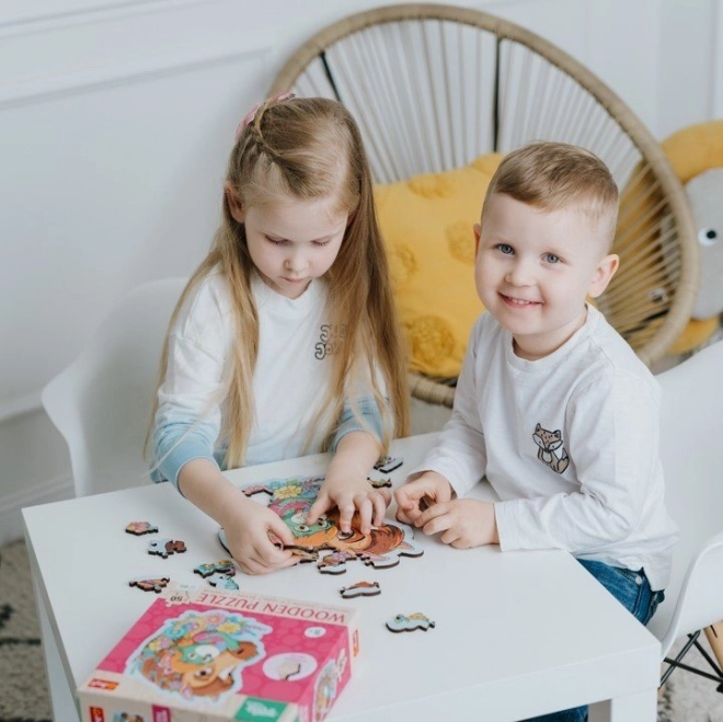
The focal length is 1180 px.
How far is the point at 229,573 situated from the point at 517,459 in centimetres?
38

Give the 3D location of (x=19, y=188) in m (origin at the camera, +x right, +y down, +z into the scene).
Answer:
(-0.66, -0.33, 2.27)

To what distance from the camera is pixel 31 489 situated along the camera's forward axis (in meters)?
2.49

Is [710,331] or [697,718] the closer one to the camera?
[697,718]

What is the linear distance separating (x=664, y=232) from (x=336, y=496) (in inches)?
57.0

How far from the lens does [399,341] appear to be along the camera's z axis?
1674mm

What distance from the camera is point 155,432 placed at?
1564 millimetres

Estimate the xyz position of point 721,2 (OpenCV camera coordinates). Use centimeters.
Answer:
(86, -85, 282)

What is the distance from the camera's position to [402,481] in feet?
4.87

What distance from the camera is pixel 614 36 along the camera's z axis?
2939mm

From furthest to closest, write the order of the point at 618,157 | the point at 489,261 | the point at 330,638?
the point at 618,157 → the point at 489,261 → the point at 330,638

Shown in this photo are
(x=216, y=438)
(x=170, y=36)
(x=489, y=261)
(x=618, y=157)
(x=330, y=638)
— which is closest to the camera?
(x=330, y=638)

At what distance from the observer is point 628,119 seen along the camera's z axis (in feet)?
8.54

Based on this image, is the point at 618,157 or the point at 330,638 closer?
the point at 330,638

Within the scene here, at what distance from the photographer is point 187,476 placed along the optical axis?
1.44m

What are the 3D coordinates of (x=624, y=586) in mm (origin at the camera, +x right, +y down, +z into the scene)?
(302, 259, 1357)

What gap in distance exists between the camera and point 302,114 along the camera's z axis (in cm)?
150

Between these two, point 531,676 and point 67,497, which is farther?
point 67,497

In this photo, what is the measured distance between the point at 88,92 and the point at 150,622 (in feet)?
4.69

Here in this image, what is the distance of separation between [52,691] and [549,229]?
87 cm

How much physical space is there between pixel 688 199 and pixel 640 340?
37 cm

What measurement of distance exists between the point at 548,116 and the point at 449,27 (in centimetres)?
30

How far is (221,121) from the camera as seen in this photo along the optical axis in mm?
2461
